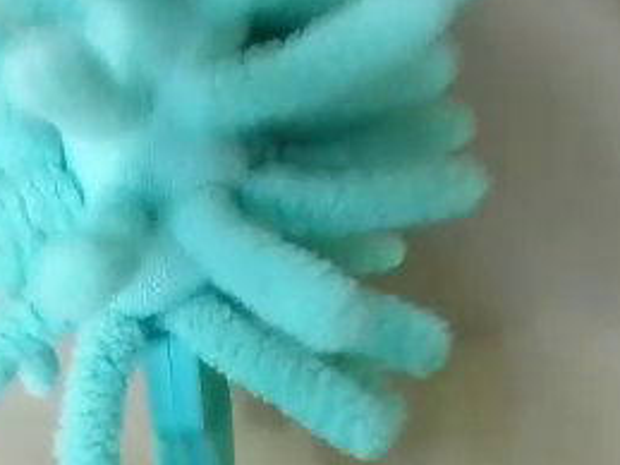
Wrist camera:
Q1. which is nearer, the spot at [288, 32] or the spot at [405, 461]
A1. spot at [288, 32]

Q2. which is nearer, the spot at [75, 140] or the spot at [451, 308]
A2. spot at [75, 140]

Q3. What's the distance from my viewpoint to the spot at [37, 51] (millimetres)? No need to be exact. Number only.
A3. 86

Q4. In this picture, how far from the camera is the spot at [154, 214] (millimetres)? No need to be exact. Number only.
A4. 91

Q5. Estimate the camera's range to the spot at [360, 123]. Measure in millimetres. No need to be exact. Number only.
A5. 100

